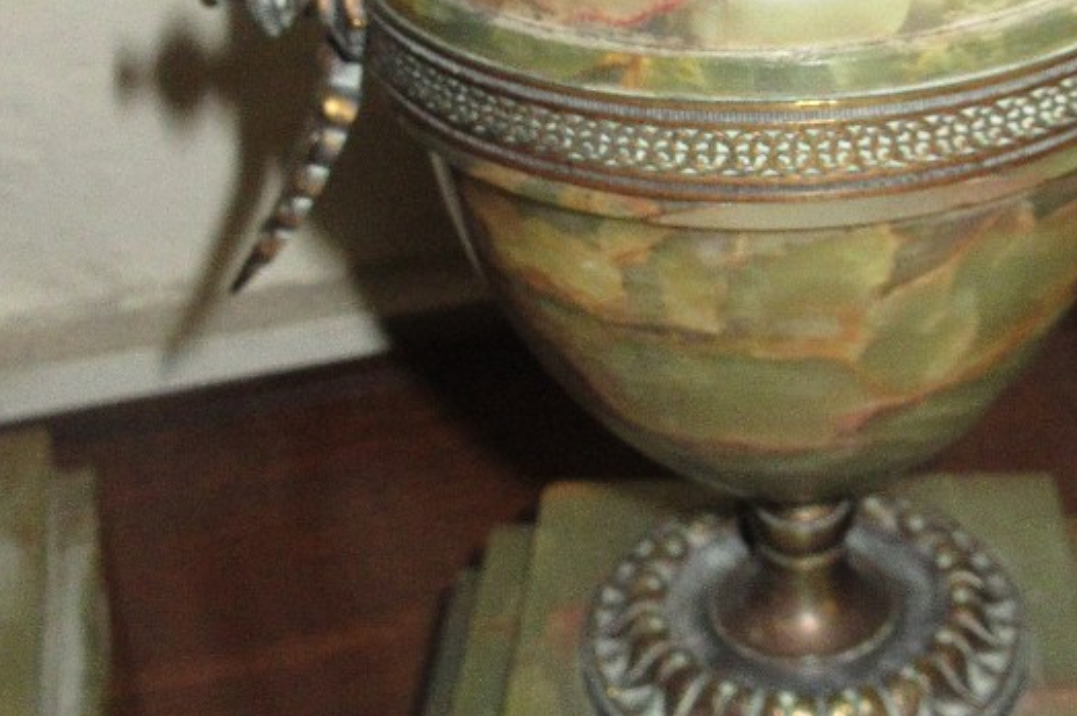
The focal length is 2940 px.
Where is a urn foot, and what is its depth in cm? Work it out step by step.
Pixel: (808, 649)
Edges: (581, 661), (1022, 632)
Apparent size = √((1022 − 581)² + (661 − 632)²) = 442 px
True size ≈ 8.0 cm
Depth = focal length × true size ÷ apparent size = 2940 × 8.0 ÷ 442 = 53.2 cm
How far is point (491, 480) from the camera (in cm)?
67.9
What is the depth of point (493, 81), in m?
0.436
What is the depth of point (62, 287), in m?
0.706
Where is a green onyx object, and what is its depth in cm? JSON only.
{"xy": [785, 245], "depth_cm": 43.4}
